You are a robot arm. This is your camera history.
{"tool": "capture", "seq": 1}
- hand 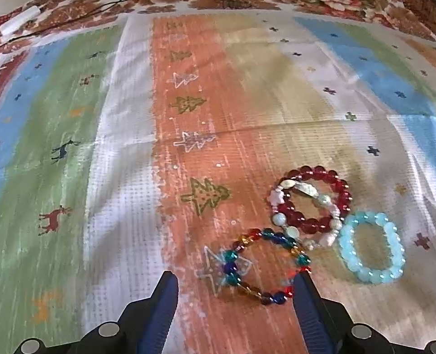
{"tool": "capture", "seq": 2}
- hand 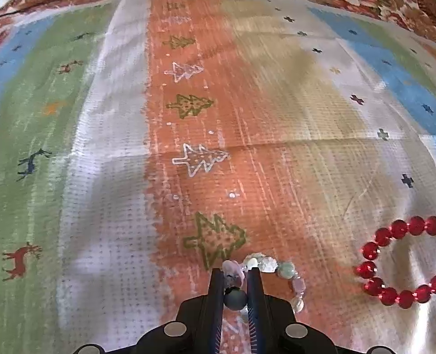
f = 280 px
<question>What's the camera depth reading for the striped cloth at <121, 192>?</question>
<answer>19.1 cm</answer>
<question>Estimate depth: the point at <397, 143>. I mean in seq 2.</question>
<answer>25.3 cm</answer>
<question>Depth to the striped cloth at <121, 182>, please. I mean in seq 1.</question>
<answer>24.4 cm</answer>
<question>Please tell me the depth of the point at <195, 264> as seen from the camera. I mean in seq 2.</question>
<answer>16.4 cm</answer>
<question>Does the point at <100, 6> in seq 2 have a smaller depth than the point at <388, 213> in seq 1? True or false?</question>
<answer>false</answer>
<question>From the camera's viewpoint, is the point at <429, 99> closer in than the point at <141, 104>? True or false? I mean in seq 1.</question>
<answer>false</answer>
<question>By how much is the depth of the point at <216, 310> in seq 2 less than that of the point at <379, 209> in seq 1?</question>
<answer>14.2 cm</answer>
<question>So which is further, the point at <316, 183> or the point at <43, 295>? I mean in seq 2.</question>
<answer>the point at <316, 183></answer>
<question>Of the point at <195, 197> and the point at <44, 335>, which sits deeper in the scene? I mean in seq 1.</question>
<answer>the point at <195, 197></answer>
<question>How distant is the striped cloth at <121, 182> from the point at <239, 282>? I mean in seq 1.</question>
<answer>13.8 cm</answer>
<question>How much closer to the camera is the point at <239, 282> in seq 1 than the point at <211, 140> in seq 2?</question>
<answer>4.4 cm</answer>
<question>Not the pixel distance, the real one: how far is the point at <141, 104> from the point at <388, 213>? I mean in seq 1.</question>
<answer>29.9 cm</answer>
